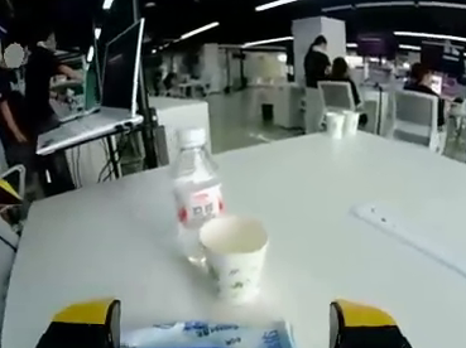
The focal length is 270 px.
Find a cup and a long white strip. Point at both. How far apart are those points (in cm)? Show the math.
Cup: at (236, 257), depth ≈ 23.9 cm
Long white strip: at (426, 246), depth ≈ 32.0 cm
Gap in the image plane ≈ 30.5 cm
Depth gap = 32.0 − 23.9 = 8.1 cm
Total distance = √(gap in the image plane² + depth gap²) = √(30.5² + 8.1²) = 31.6 cm
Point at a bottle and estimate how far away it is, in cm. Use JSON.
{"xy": [198, 201], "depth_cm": 30.1}
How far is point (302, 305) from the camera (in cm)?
26.8
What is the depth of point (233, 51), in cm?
487.9
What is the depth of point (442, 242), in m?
0.317
